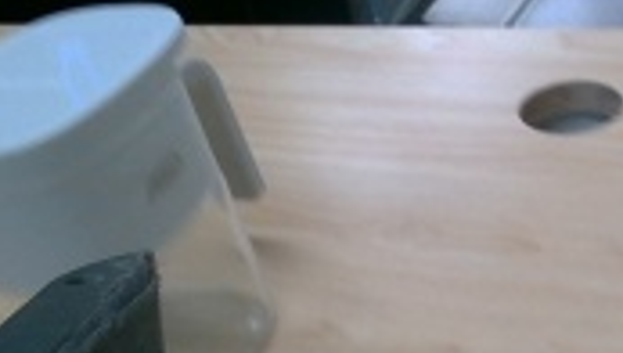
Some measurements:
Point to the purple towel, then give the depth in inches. I can't answer that: there isn't a purple towel in the photo.
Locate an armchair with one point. I can't see the armchair here.
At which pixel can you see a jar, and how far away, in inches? (81, 207), 8.7 in
